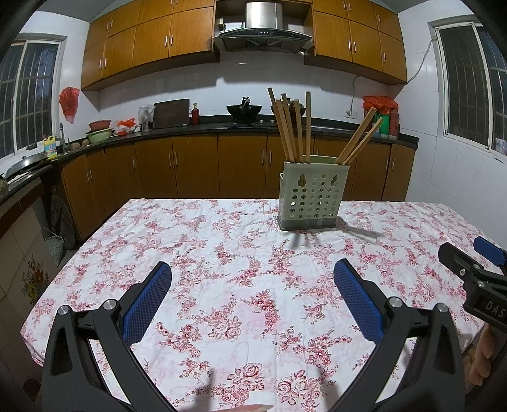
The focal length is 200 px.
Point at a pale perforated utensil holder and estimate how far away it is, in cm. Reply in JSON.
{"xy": [312, 188], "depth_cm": 36.1}
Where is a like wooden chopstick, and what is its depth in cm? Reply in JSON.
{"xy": [358, 133], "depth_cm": 29.6}
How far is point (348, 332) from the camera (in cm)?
18.3
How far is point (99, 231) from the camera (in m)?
0.36
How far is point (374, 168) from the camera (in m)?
1.53
